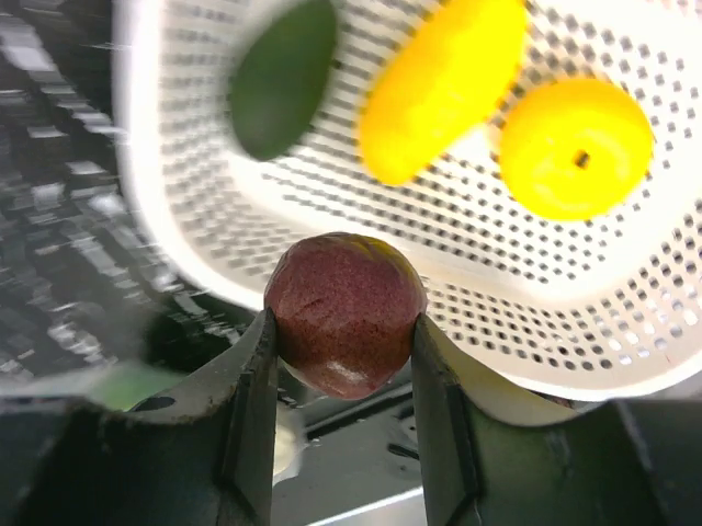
How far away from the viewer does the spot at pixel <77, 302> sit? Give it in centimeters.
about 38.5 cm
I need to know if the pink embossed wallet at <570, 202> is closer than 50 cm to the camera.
not visible
Give a pixel on the white perforated oval basket, and its distance along the optical axis in centimeters.
<527, 318>, 31.9 cm
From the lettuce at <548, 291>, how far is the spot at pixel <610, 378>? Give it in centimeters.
not in view
